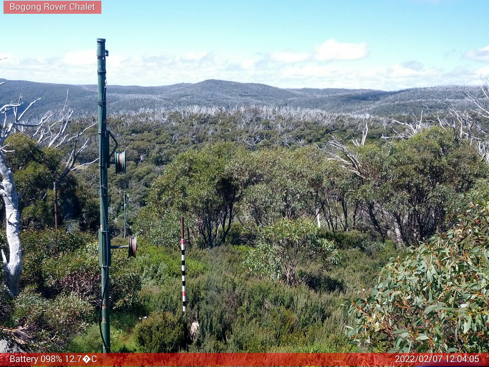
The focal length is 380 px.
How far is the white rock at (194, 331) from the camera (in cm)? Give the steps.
Edges: (197, 321), (192, 338)
Physical size ≈ 29.9 cm
Apparent size = √((197 − 192)² + (338 − 321)²) = 18 px
Distance = focal length × physical size / apparent size = 380 × 29.9 / 18 = 631.2 cm
